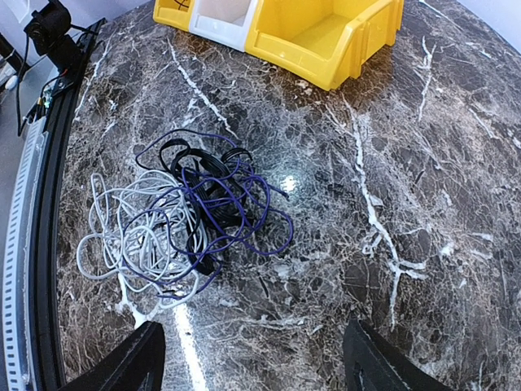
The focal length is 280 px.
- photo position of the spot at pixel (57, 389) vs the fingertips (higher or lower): lower
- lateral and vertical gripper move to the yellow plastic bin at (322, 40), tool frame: right: 3 inches, up: 5 inches
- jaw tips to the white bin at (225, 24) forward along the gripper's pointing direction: 12 inches
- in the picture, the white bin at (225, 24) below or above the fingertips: above
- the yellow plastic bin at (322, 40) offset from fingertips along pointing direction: 12 inches
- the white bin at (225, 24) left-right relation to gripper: left
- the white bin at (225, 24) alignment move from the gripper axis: left: 1 inch, up: 6 inches
